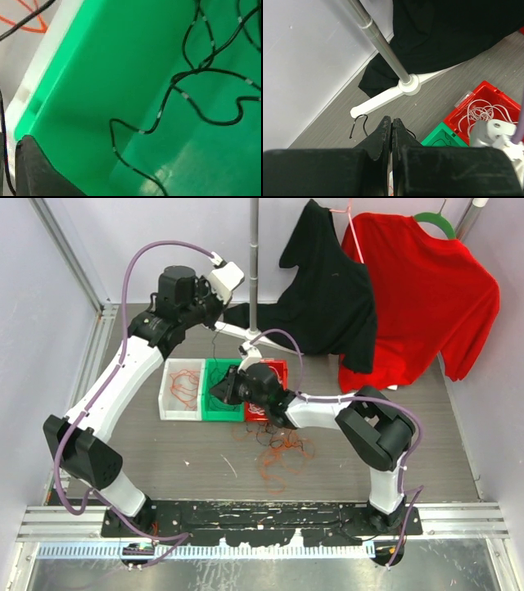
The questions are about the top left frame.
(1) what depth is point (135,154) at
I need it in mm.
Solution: The depth is 242 millimeters.
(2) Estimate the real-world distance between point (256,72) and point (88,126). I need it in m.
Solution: It comes to 0.081 meters.
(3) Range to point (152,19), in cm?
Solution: Estimated at 20.6 centimeters.
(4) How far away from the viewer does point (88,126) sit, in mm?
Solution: Maybe 209 millimeters.
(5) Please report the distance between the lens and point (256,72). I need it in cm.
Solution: Point (256,72) sits about 22.2 centimeters away.
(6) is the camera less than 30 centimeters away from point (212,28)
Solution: yes
